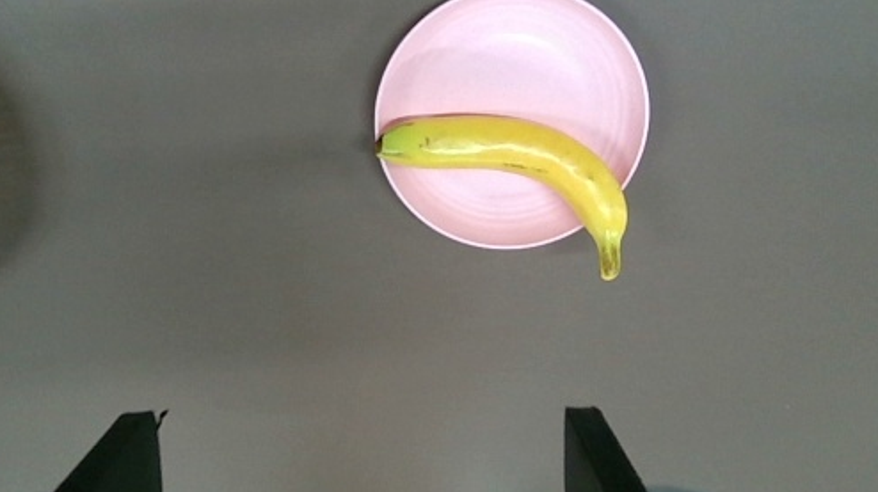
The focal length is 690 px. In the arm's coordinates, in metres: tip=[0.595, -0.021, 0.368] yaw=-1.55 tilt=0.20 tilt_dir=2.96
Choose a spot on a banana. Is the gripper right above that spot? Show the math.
Banana: pixel (519, 146)
Where the gripper would land: (407, 104)
Error right in the image ≈ 0.081 m
Error up in the image ≈ -0.025 m
Image right, in the arm's axes = (cos(yaw), sin(yaw)) = (cos(-1.55), sin(-1.55)) = (0.021, -1.000)
Image up, in the arm's axes = (-sin(yaw), cos(yaw)) = (1.000, 0.021)
Move = error right * image right + error up * image up = 0.081 * (0.021, -1.000) + (-0.025) * (1.000, 0.021) = (-0.023, -0.082) m
Goal = tip + move = (0.595, -0.021) + (-0.023, -0.082) = (0.572, -0.103) m
Length of the move = sqrt((-0.023)^2 + (-0.082)^2) = 0.085 m
Lined up (within 0.02 m)? 0.085 >= 0.02, so no
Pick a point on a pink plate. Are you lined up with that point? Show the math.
Pink plate: pixel (528, 52)
Where the gripper would land: (407, 104)
Error right in the image ≈ 0.089 m
Error up in the image ≈ 0.037 m
Image right, in the arm's axes = (cos(yaw), sin(yaw)) = (cos(-1.55), sin(-1.55)) = (0.021, -1.000)
Image up, in the arm's axes = (-sin(yaw), cos(yaw)) = (1.000, 0.021)
Move = error right * image right + error up * image up = 0.089 * (0.021, -1.000) + 0.037 * (1.000, 0.021) = (0.039, -0.088) m
Goal = tip + move = (0.595, -0.021) + (0.039, -0.088) = (0.634, -0.109) m
Length of the move = sqrt(0.039^2 + (-0.088)^2) = 0.096 m
Lined up (within 0.02 m)? 0.096 >= 0.02, so no
